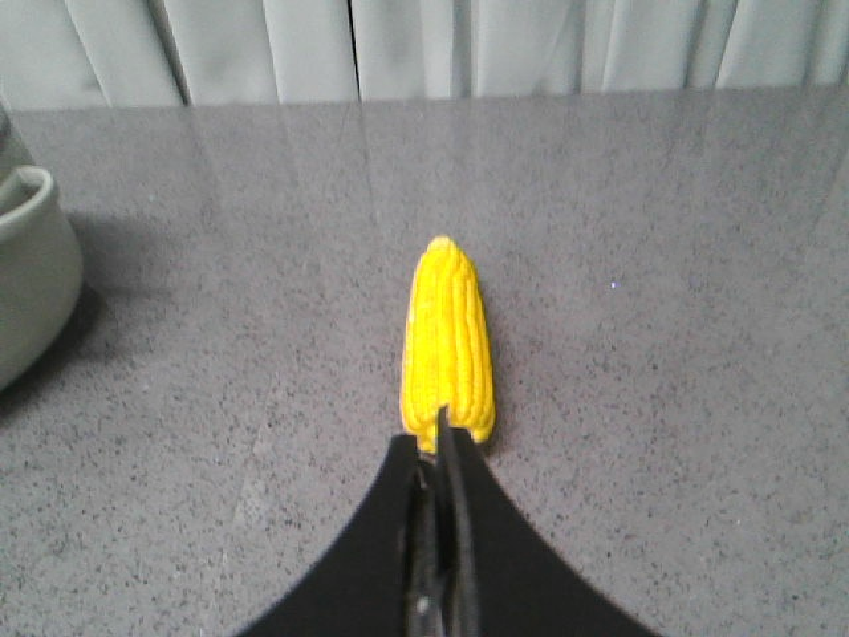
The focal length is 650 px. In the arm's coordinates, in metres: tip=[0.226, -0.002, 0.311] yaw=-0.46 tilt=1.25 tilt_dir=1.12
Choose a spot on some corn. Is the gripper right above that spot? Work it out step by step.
Corn: pixel (446, 370)
Going straight down, the gripper lands: below the picture
Gap right in the picture ~ 0.000 m
Gap up in the picture ~ 0.180 m
Picture right, in the arm's axes = (cos(yaw), sin(yaw)) = (cos(-0.46), sin(-0.46)) = (0.896, -0.444)
Picture up, in the arm's axes = (-sin(yaw), cos(yaw)) = (0.444, 0.896)
Move = gap right * picture right + gap up * picture up = 0.000 * (0.896, -0.444) + 0.180 * (0.444, 0.896) = (0.080, 0.161) m
Goal = tip + move = (0.226, -0.002) + (0.080, 0.161) = (0.306, 0.159) m
Distance to move = sqrt(0.080**2 + 0.161**2) = 0.180 m
Lined up (within 0.02 m)? 0.180 >= 0.02, so no
